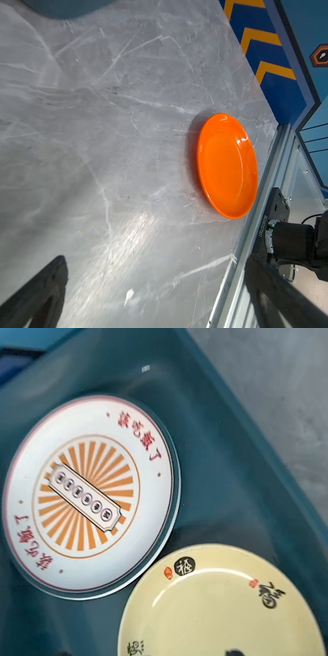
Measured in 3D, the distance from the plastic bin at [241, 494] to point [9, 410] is 21.8 centimetres.
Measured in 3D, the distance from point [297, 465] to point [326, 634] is 12.4 centimetres.
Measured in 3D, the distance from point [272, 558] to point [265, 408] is 12.6 centimetres.
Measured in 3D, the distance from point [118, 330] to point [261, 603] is 24.2 centimetres.
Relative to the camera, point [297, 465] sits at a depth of 30.0 centimetres.
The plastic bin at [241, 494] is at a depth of 29.9 centimetres.
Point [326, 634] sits 26.4 centimetres from the camera.
